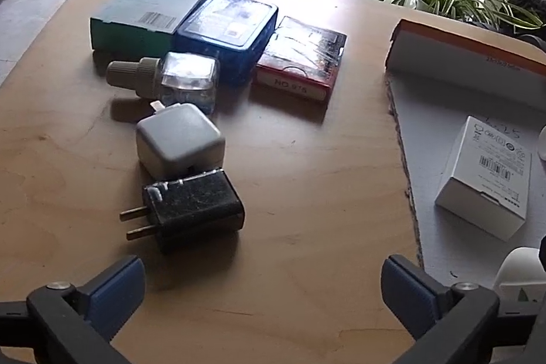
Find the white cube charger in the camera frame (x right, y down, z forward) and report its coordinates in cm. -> -4.5, -1.1, 23.0
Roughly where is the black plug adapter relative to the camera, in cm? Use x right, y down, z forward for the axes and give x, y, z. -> -3.4, 2.3, 21.0
